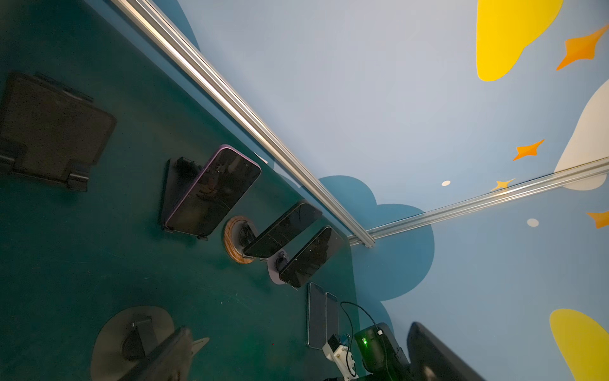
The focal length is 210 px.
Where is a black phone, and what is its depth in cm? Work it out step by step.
Location: (303, 213)
Opposite edges: (250, 257), (313, 206)
Size in pixels = √((313 - 250)² + (257 - 206)²) = 81 px
Actual size ≈ 14.6 cm
Depth = focal length · actual size / size in pixels = 210 · 14.6 / 81 = 37.9 cm
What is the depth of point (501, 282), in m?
0.658
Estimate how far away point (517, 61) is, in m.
0.401
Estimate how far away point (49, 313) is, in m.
0.206
